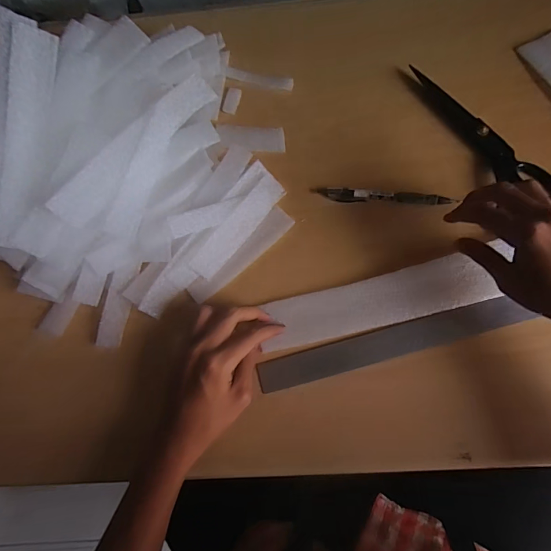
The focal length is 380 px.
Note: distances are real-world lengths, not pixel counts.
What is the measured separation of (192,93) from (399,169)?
23.8 centimetres

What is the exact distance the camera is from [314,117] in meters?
0.450

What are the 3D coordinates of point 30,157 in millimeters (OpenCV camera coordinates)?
(-222, -108, 355)

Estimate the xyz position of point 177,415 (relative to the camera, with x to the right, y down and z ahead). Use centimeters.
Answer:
(-8.4, 12.1, 32.8)

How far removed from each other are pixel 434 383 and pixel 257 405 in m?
0.178

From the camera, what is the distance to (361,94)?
446 millimetres

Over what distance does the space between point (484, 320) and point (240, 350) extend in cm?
23.6

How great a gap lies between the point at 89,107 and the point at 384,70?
1.083 feet

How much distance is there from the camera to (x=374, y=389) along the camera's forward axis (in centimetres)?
37.9

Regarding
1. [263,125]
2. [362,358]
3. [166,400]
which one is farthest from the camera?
[263,125]

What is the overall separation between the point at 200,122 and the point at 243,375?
26.2cm

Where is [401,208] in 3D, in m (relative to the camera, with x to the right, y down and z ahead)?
(0.136, -0.072, 0.398)

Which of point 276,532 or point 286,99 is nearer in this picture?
point 276,532

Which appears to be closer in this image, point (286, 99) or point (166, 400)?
point (166, 400)

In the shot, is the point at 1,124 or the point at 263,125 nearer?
the point at 1,124

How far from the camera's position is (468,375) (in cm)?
35.1

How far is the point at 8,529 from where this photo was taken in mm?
1111

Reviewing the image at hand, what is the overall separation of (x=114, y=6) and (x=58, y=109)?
3.126ft

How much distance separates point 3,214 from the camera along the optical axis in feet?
1.154

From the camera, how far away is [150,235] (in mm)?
384

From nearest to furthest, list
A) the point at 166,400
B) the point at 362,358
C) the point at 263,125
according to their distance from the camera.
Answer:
the point at 166,400, the point at 362,358, the point at 263,125

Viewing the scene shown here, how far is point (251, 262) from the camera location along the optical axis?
1.326 feet

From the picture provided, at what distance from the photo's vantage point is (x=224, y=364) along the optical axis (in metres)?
0.325
